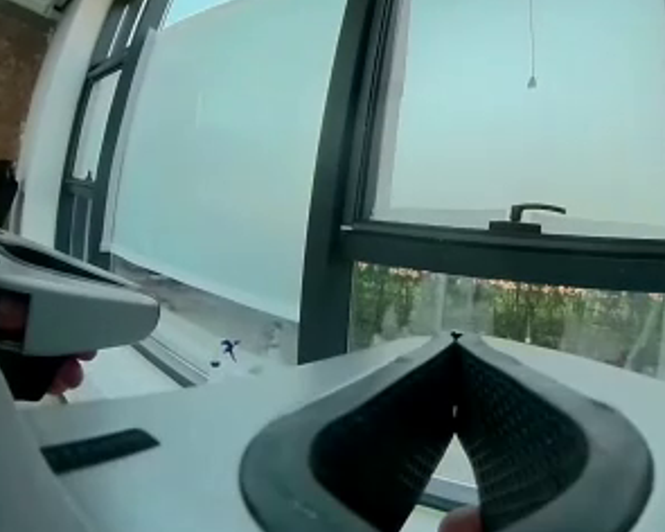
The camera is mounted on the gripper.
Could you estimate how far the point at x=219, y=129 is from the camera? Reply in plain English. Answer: The depth is 4.2 ft.
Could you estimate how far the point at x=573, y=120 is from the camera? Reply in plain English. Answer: The depth is 1.9 ft.
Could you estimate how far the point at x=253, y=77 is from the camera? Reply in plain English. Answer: The depth is 3.8 ft.
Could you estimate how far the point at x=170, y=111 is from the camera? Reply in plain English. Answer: The depth is 5.1 ft.
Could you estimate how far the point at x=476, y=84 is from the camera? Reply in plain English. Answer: The depth is 2.3 ft.
